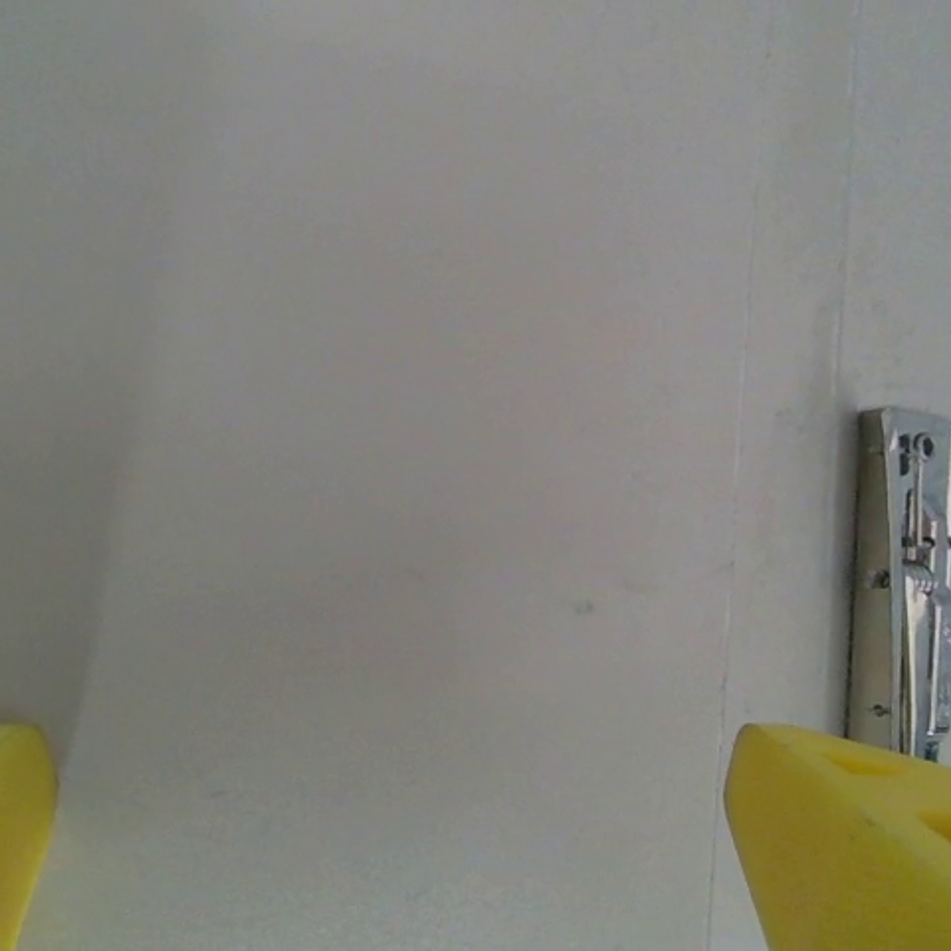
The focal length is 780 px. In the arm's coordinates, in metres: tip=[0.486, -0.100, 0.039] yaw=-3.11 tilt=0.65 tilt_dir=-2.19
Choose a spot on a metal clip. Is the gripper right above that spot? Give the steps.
Metal clip: pixel (908, 466)
Spot straight below the gripper: (331, 729)
Error right in the picture ≈ 0.120 m
Error up in the picture ≈ 0.039 m
Picture right, in the arm's axes = (cos(yaw), sin(yaw)) = (cos(-3.11), sin(-3.11)) = (-1.000, -0.032)
Picture up, in the arm's axes = (-sin(yaw), cos(yaw)) = (0.032, -1.000)
Move = error right × picture right + error up × picture up = 0.120 × (-1.000, -0.032) + 0.039 × (0.032, -1.000) = (-0.119, -0.043) m
Goal = tip + move = (0.486, -0.100) + (-0.119, -0.043) = (0.367, -0.143) m
Length of the move = √((-0.119)² + (-0.043)²) = 0.127 m
Lined up (within 0.02 m)? 0.127 ≥ 0.02, so no
